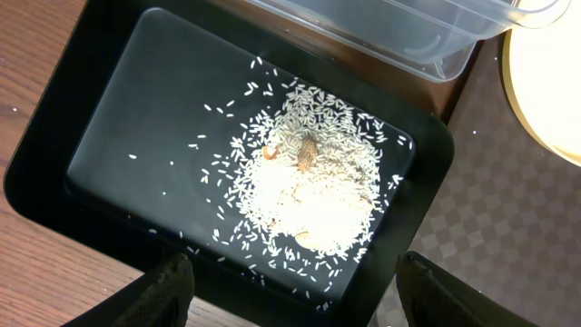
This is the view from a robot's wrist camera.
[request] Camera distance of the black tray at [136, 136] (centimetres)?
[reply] 23.6 centimetres
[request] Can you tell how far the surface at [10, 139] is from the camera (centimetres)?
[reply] 23.6 centimetres
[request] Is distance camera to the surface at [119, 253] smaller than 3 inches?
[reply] No
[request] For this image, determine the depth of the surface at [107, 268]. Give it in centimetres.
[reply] 24.1 centimetres
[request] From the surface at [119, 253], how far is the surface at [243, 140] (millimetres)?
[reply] 124 millimetres
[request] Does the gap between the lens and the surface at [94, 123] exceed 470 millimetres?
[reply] No
